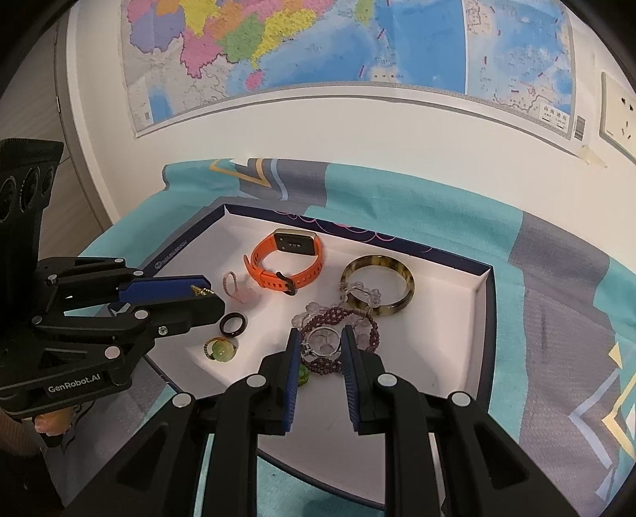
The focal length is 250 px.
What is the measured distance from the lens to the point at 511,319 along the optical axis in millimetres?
159

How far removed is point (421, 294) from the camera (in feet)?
0.622

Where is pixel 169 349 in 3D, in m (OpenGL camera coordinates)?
(-0.126, -0.062, -0.170)

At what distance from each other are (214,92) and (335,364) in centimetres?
43.4

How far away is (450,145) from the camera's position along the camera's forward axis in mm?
214

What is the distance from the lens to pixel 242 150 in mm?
357

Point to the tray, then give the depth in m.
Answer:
[491,318], 0.138 m

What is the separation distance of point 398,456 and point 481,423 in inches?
1.17

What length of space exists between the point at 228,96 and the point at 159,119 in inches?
10.12

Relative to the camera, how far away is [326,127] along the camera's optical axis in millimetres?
273

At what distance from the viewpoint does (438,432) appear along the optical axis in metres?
0.062

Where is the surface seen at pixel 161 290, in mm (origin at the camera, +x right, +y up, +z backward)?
(-94, -9, -124)

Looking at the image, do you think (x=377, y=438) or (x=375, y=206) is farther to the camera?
(x=375, y=206)

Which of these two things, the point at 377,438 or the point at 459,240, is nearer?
the point at 377,438

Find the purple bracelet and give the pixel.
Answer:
(338, 312)

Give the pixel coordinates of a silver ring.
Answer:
(322, 342)

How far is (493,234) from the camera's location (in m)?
0.229

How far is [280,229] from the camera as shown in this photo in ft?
0.756

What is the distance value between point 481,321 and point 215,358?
0.200m

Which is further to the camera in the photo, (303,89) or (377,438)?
(303,89)
